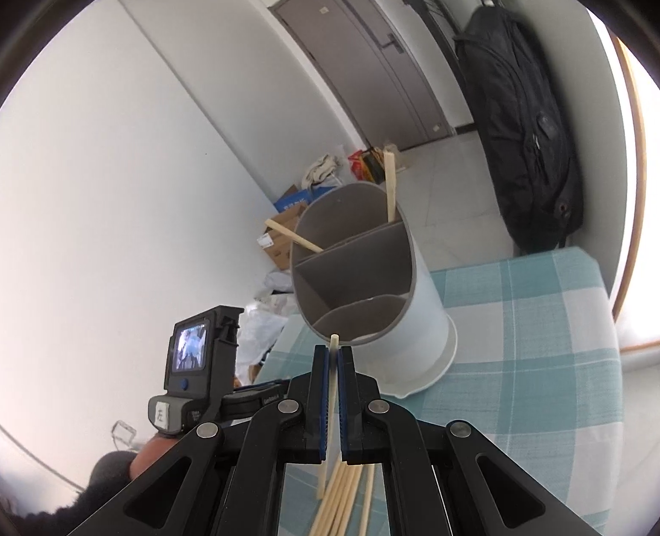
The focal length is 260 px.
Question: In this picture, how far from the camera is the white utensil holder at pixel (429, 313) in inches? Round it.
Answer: 7

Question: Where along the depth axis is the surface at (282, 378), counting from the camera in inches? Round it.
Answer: 13

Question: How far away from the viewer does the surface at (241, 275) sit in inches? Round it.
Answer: 48

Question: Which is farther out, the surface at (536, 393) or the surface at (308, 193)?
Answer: surface at (308, 193)

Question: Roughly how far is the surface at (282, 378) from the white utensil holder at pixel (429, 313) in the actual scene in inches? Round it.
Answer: 9

